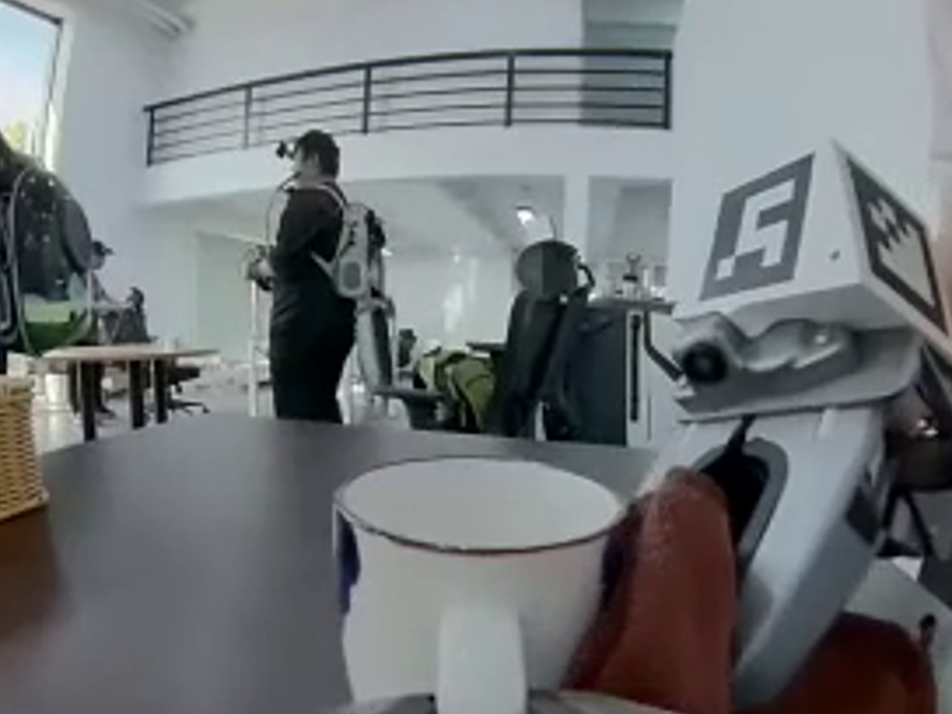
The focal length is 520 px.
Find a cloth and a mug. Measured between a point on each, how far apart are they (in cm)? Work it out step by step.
Cloth: at (673, 600), depth ≈ 10.5 cm
Mug: at (474, 561), depth ≈ 11.7 cm
Offset across the image ≈ 4.3 cm
Depth offset = 11.7 - 10.5 = 1.2 cm
Total distance = √(offset across the image² + depth offset²) = √(4.3² + 1.2²) = 4.5 cm
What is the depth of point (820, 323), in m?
0.157
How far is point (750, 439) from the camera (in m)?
0.177
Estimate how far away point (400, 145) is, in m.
4.663
